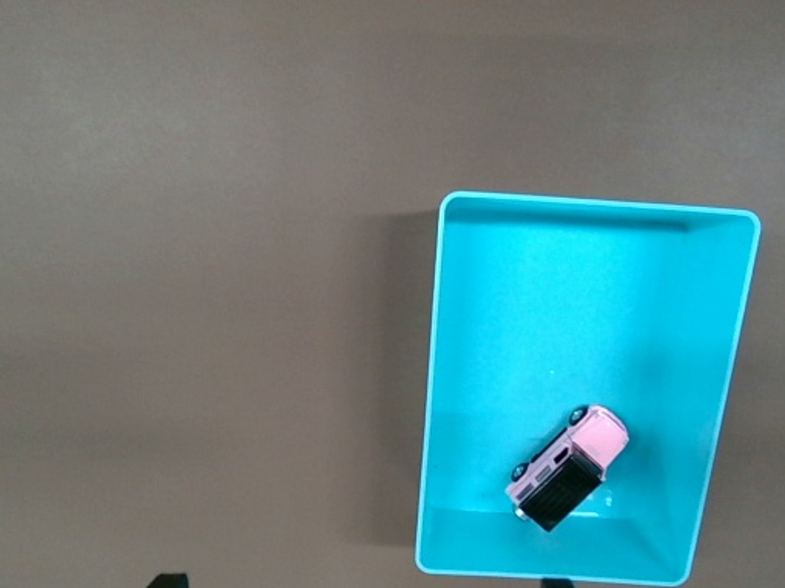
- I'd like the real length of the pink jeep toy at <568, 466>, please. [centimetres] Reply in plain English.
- The real-world length of the pink jeep toy at <568, 466> comes to approximately 12.7 centimeters.
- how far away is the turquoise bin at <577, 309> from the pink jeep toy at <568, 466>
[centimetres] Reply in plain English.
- The real-world distance between the pink jeep toy at <568, 466> and the turquoise bin at <577, 309> is approximately 14.4 centimeters.
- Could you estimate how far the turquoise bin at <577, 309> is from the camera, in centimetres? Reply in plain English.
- The distance between the camera and the turquoise bin at <577, 309> comes out to 55.1 centimeters.
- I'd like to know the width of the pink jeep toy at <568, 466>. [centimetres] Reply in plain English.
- The real width of the pink jeep toy at <568, 466> is roughly 6.0 centimeters.
